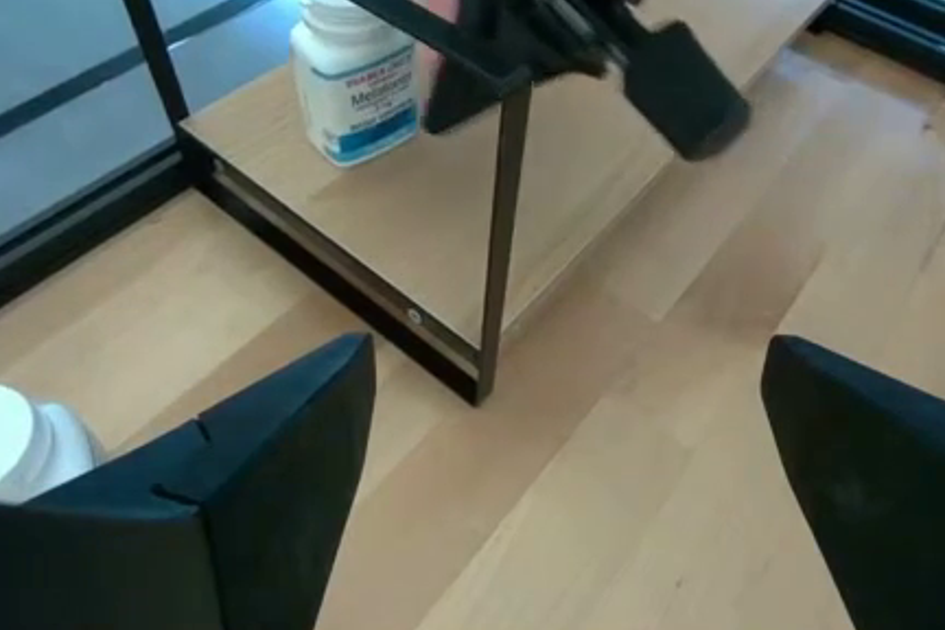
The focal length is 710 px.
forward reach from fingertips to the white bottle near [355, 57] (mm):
215
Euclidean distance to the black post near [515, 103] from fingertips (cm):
9.5
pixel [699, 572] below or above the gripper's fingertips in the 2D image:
below
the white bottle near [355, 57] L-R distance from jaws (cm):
7.5 left
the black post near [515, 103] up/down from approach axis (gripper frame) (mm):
29 up
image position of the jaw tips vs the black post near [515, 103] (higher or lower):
lower
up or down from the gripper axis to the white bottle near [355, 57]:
up
